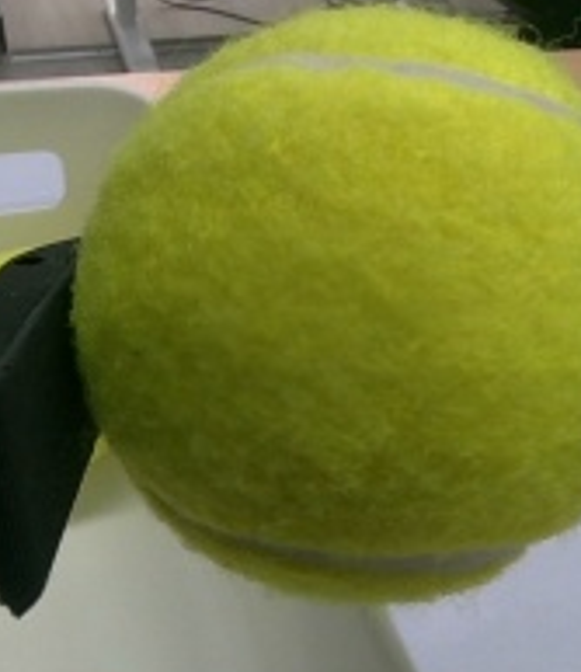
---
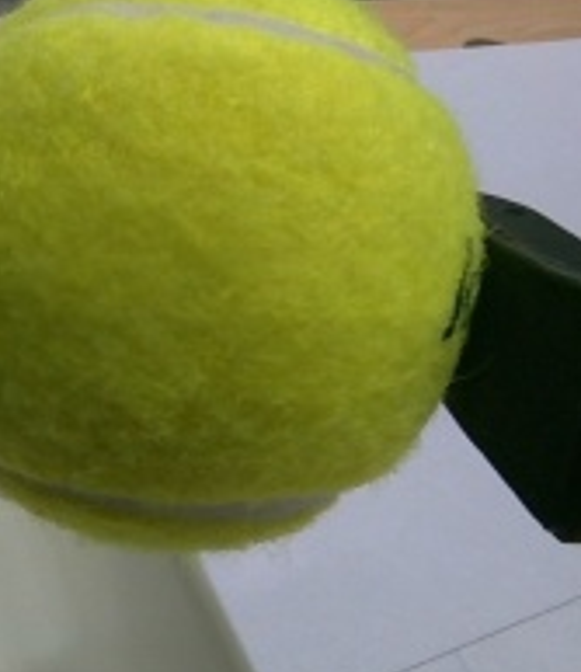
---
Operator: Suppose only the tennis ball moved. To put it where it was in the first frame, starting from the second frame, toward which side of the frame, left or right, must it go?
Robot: right
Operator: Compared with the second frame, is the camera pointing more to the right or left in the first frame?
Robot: left
